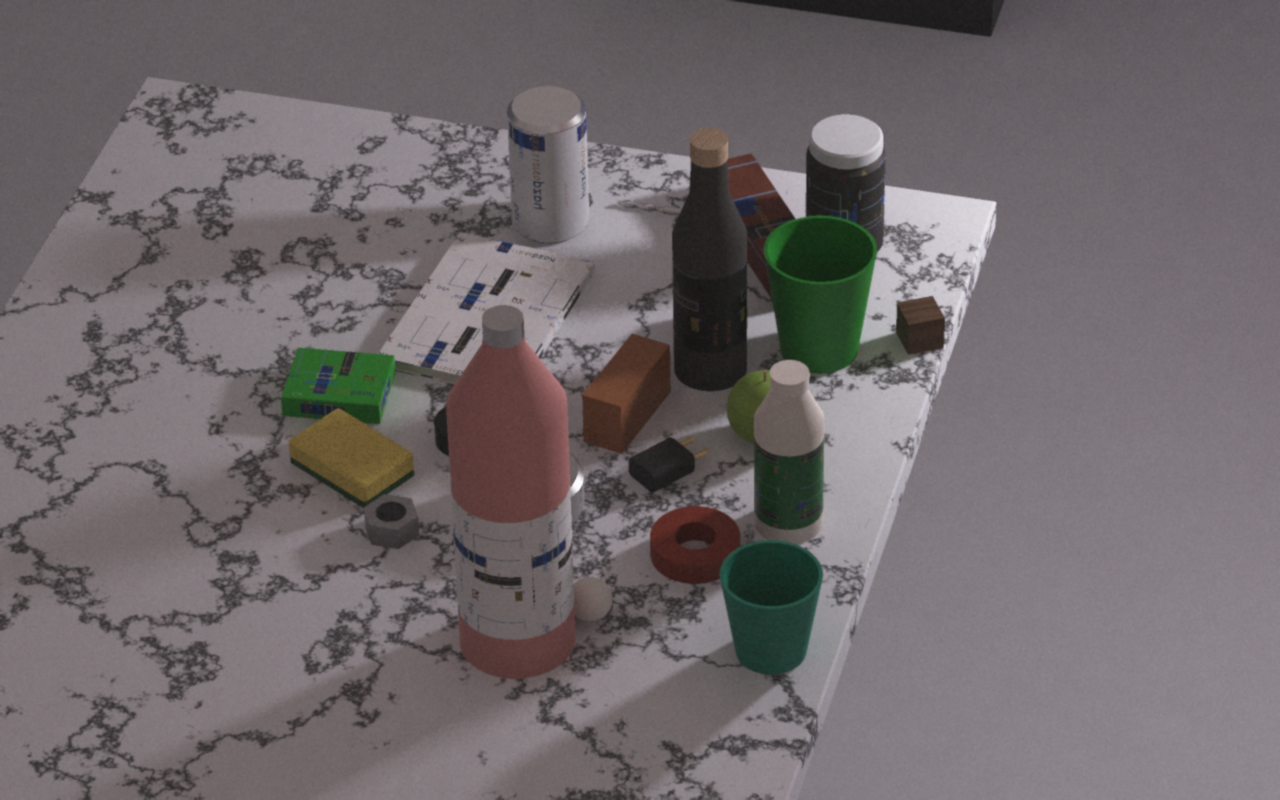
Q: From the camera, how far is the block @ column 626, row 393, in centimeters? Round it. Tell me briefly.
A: 344 cm from the camera.
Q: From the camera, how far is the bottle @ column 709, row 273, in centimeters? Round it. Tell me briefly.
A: 345 cm from the camera.
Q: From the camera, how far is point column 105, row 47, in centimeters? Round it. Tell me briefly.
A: 549 cm from the camera.
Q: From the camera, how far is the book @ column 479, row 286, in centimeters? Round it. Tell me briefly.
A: 362 cm from the camera.
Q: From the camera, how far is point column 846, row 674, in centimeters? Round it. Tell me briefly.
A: 457 cm from the camera.
